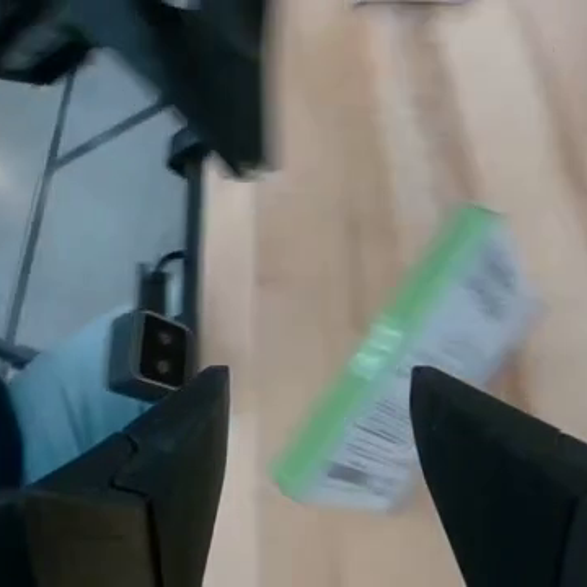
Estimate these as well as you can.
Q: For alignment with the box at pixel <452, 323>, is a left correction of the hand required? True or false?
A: false
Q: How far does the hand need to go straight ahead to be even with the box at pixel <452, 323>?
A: 76 millimetres
